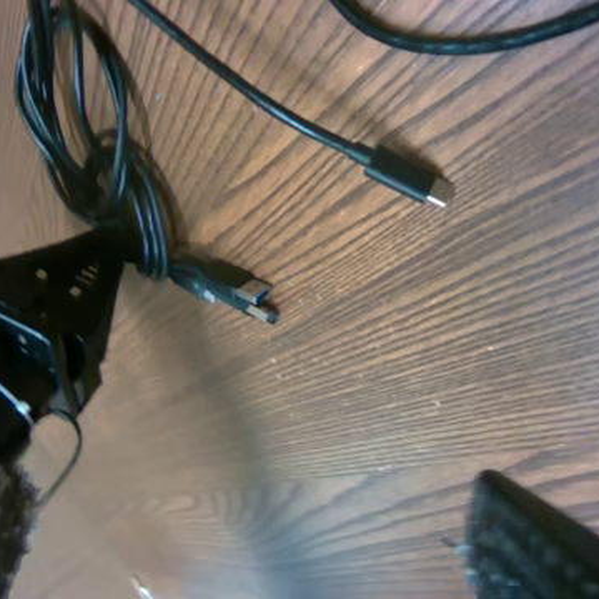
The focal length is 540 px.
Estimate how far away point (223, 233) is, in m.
0.28
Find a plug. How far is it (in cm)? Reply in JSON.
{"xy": [215, 280], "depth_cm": 29.3}
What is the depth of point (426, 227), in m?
0.20
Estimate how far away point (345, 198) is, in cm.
21.5
